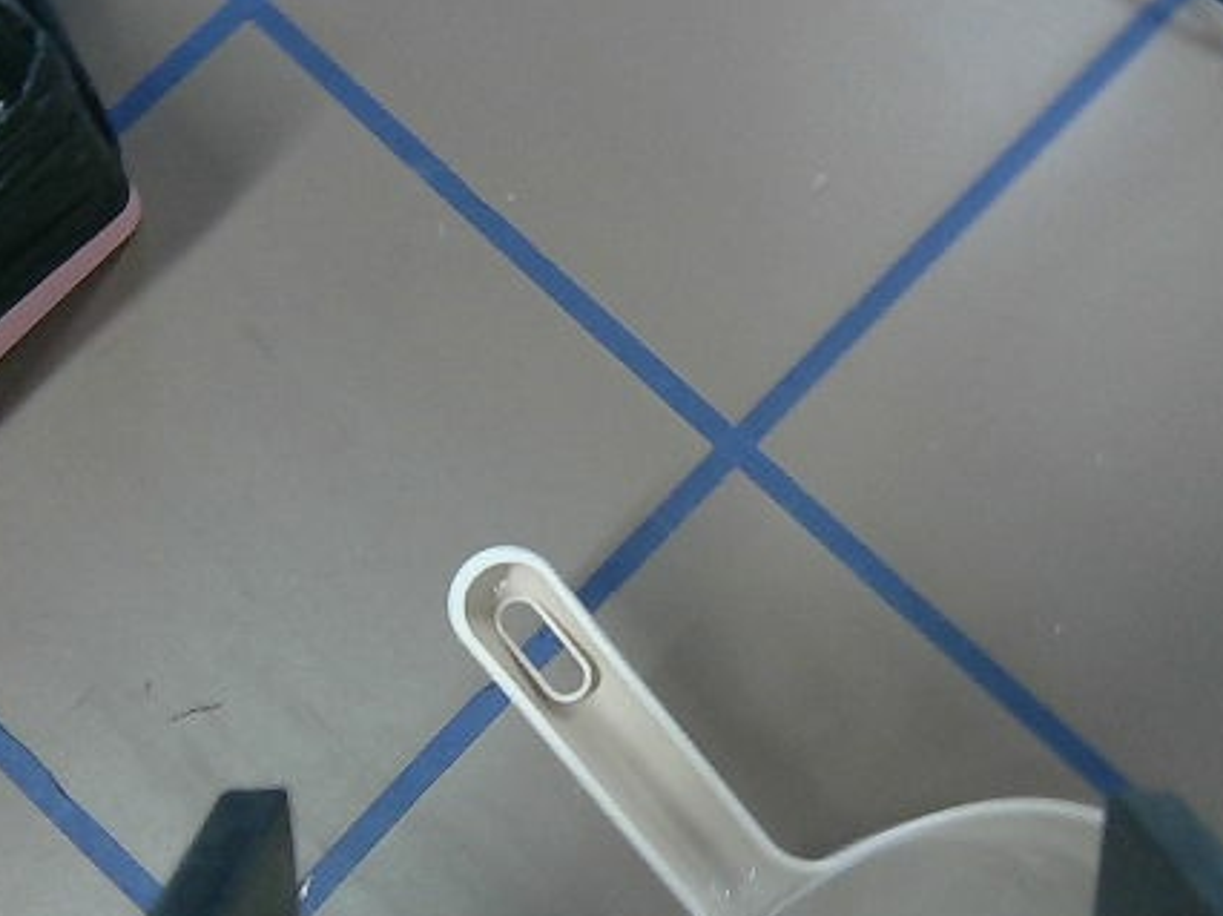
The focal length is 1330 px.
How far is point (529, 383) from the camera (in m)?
0.463
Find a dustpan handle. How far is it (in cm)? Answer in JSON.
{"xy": [592, 710], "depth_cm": 44.0}
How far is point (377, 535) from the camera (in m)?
0.450
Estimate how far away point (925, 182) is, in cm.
48.3
